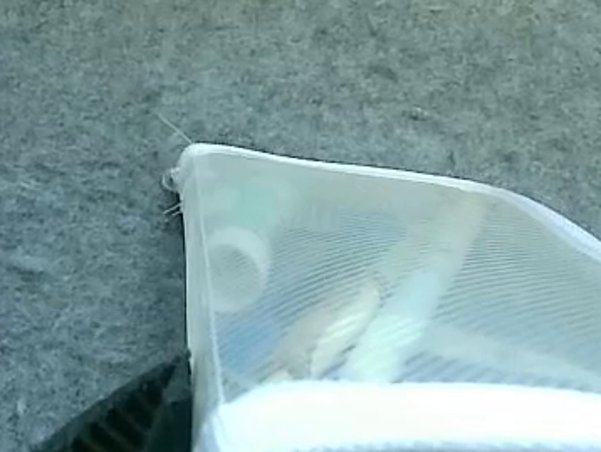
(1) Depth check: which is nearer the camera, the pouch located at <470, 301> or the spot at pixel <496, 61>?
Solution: The pouch located at <470, 301>, by the look of it.
